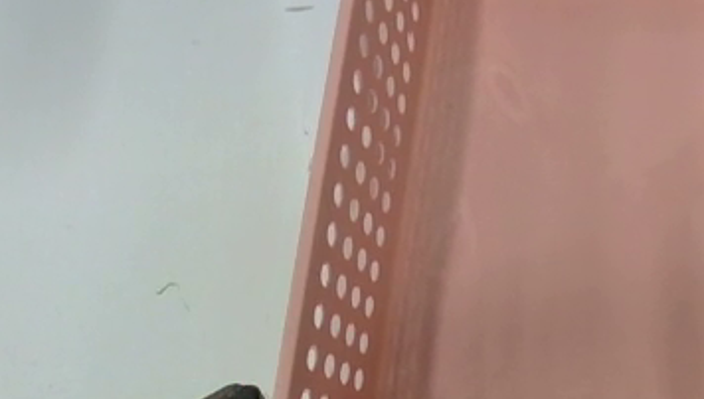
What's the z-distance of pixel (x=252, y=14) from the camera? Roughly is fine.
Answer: Its depth is about 440 millimetres.
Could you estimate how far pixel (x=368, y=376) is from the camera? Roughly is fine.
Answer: About 343 millimetres from the camera.
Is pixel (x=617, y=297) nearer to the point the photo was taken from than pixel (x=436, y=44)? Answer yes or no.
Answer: Yes.
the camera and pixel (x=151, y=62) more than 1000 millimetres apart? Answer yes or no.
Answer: No.
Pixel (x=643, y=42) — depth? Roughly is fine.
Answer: Approximately 373 millimetres.
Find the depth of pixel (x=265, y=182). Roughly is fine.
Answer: Roughly 406 millimetres from the viewpoint.
